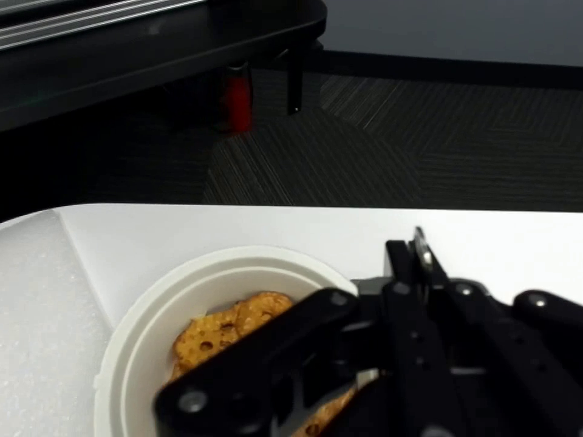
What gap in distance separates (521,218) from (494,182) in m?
1.056

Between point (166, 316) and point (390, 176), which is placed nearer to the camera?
point (166, 316)

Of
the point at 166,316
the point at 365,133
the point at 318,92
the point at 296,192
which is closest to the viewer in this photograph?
the point at 166,316

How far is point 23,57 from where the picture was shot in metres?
0.309

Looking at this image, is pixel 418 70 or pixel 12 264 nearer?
pixel 12 264

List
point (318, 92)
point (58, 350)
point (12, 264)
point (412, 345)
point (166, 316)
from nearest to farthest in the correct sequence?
point (412, 345), point (166, 316), point (58, 350), point (12, 264), point (318, 92)

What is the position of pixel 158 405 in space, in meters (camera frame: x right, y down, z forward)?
(-0.024, 0.034, 0.084)

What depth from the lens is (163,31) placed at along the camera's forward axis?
32.8 centimetres

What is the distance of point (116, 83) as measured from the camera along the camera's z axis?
0.302 meters

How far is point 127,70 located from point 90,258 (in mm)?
136

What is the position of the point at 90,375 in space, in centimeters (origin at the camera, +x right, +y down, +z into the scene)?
(-12.3, 9.7, 28.5)

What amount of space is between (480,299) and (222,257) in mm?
178

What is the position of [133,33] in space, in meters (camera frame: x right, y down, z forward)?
(-0.111, -0.131, 0.325)

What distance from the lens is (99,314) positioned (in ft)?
1.015

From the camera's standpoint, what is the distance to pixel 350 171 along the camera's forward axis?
133.3 centimetres

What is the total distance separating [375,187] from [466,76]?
587mm

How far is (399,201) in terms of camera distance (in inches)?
50.21

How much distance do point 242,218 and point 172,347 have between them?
4.57 inches

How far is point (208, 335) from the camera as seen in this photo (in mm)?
269

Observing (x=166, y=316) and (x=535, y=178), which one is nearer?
(x=166, y=316)

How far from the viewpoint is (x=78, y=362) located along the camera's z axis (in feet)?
0.951

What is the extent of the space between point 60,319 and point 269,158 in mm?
1086

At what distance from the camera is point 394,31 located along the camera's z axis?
143.0 centimetres
